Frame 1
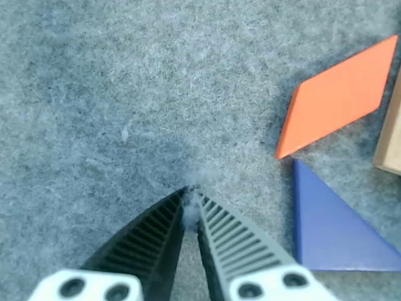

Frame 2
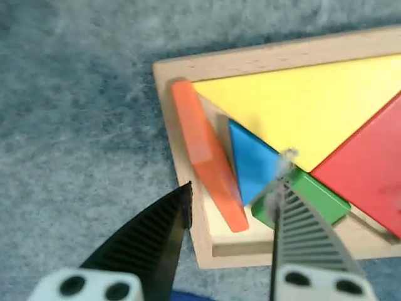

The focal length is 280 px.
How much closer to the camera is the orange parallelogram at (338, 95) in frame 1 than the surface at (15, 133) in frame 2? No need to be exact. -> 22 mm.
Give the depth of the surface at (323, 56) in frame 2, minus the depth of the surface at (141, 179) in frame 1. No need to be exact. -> -25 mm.
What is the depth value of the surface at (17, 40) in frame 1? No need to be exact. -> 143 mm.
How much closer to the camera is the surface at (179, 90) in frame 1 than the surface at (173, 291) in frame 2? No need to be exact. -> 55 mm.
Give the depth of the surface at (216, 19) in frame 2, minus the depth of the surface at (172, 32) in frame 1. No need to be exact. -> -25 mm.
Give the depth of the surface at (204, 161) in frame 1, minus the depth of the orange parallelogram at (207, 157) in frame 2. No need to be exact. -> 20 mm.
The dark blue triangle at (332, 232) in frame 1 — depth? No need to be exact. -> 117 mm.
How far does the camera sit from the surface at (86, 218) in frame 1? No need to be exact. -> 135 mm.
